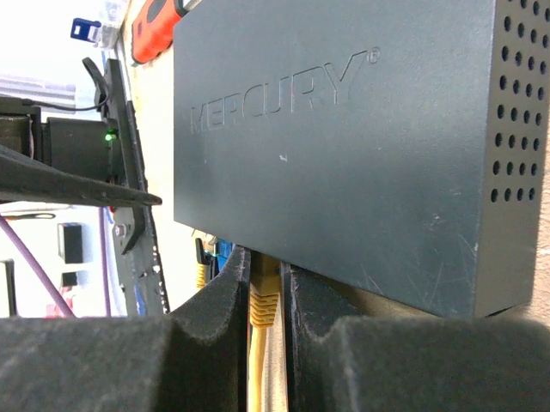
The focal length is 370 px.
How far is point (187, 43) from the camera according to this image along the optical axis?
16.1cm

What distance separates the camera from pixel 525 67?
0.228 feet

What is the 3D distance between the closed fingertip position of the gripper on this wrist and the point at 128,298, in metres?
0.266

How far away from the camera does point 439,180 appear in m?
0.073

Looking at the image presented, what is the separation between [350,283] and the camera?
0.304ft

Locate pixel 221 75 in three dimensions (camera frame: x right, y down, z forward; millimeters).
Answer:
(-20, -49, 140)

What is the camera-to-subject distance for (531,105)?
7.1 cm

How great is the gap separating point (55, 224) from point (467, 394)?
809mm

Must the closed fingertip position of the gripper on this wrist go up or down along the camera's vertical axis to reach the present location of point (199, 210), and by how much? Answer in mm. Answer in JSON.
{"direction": "up", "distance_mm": 26}

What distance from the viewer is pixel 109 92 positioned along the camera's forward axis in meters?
0.372

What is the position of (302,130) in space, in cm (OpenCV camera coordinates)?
(0.8, -2.1, 10.4)

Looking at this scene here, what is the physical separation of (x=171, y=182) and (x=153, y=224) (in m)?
0.058

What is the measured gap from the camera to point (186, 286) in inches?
9.92

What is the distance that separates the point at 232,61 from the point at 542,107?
9.5cm

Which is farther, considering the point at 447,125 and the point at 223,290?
the point at 223,290

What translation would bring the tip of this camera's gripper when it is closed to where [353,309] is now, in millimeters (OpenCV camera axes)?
(20, -5, -66)

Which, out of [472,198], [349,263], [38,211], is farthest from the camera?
[38,211]

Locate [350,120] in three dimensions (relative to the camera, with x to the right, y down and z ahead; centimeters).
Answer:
(1.8, -2.0, 9.0)

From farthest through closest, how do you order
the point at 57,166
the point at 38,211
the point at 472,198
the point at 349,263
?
the point at 38,211, the point at 57,166, the point at 349,263, the point at 472,198

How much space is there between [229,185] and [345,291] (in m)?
0.057

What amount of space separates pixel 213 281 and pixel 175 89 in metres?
0.108

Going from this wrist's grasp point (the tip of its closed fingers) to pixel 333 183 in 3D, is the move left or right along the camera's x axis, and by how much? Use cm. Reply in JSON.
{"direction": "right", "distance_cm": 1.8}

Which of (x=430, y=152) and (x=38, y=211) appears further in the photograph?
(x=38, y=211)

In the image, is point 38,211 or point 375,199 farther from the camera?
point 38,211

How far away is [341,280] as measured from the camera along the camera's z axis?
9.5 cm

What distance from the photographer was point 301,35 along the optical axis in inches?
4.05

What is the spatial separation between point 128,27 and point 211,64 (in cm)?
26.4
